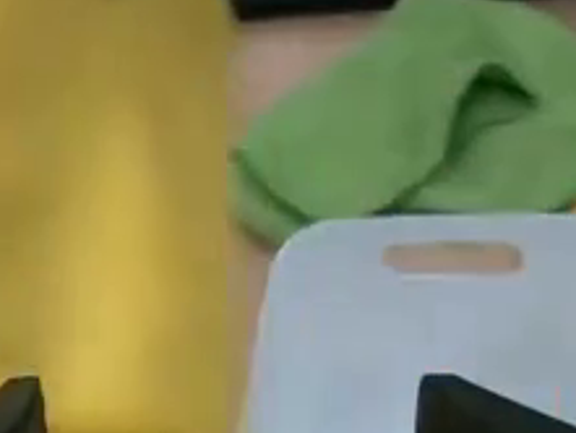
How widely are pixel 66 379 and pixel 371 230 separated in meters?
0.239

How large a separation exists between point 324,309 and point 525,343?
8.7 cm

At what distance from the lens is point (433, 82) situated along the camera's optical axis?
529 mm

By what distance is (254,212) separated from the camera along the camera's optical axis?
0.499m

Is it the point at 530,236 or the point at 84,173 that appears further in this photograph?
the point at 530,236

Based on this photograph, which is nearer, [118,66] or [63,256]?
[63,256]

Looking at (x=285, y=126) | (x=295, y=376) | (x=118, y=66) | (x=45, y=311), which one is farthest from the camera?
(x=285, y=126)

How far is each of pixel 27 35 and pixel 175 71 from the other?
4.8 centimetres

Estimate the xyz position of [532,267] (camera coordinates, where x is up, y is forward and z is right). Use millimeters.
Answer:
(-22, 370, 100)

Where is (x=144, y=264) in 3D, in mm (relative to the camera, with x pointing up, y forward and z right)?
(-10, 171, -30)

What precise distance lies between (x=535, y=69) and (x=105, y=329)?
42.0cm

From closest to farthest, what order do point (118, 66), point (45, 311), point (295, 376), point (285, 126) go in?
point (45, 311) → point (118, 66) → point (295, 376) → point (285, 126)

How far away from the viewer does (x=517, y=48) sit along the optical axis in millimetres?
539

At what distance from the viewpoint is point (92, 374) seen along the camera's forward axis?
156mm

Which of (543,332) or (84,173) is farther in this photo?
(543,332)

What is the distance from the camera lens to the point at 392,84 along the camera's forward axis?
550 mm

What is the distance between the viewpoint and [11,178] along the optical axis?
15.5 cm

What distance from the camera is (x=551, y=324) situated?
37.8 centimetres

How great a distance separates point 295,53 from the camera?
642mm

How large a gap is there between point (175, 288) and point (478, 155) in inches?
13.82

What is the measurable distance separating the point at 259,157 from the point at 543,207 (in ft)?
0.531

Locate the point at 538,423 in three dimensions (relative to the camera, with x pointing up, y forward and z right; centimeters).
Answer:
(-2.2, 9.1, 2.5)

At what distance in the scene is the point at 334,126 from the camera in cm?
53.5
